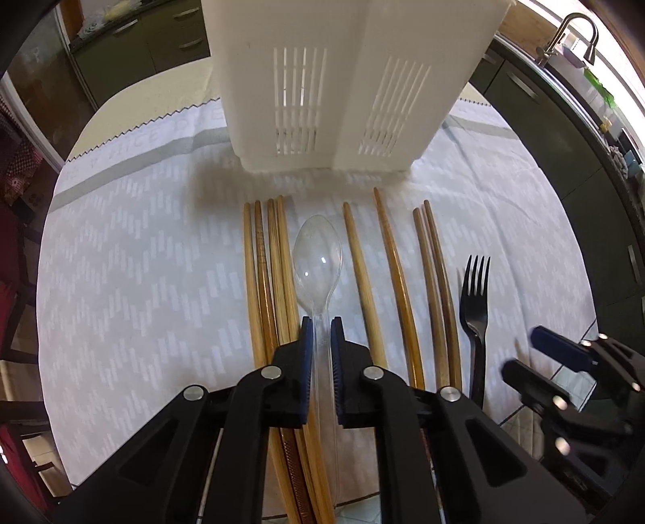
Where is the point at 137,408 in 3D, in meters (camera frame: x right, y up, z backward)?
(-0.117, -0.092, -0.106)

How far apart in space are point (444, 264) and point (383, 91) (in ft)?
0.387

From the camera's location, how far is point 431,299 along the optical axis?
0.485 ft

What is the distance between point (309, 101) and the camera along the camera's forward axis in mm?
111

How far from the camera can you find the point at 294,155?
154 millimetres

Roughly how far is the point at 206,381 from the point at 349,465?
0.098 metres

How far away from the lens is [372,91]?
105mm

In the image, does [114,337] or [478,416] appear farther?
[114,337]

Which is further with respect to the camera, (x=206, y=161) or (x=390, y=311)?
(x=206, y=161)

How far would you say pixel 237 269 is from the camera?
14.3cm

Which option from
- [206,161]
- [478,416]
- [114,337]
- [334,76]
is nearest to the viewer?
[478,416]

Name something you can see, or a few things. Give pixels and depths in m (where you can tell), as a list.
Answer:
- tablecloth (132,262): 0.137 m
- white slotted utensil holder (322,84): 0.100 m
- clear plastic spoon (318,258)
- black fork (478,299): 0.150 m

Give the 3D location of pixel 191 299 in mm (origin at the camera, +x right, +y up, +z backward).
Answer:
(-77, -21, -134)

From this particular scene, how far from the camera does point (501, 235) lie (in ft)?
0.567

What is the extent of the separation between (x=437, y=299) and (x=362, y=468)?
0.388 feet

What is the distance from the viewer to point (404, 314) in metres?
0.142

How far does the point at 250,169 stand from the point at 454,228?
15.8 centimetres

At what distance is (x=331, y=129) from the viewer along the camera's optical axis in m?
0.132
